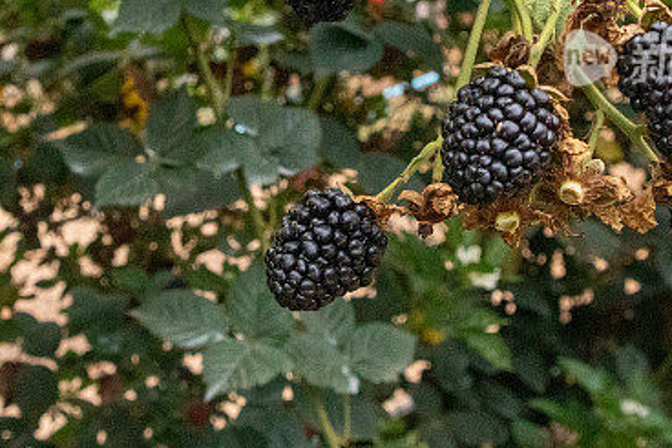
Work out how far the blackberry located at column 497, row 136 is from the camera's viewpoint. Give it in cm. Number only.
20.4
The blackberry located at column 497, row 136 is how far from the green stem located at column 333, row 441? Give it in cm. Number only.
20.1
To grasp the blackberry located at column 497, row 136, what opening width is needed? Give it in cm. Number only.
2.0
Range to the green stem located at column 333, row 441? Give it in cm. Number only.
37.0
